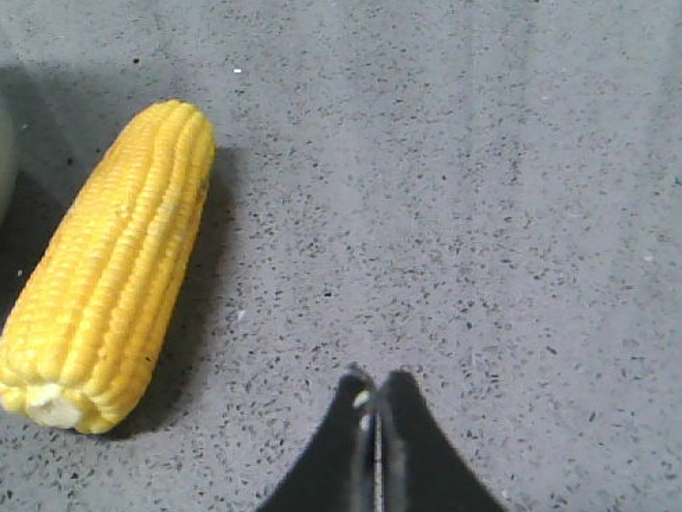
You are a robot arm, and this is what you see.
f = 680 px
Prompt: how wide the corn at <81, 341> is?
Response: Width-wise, the corn at <81, 341> comes in at 4.8 centimeters.

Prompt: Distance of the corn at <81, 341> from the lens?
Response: Seen from the camera, the corn at <81, 341> lies at a depth of 21.6 centimeters.

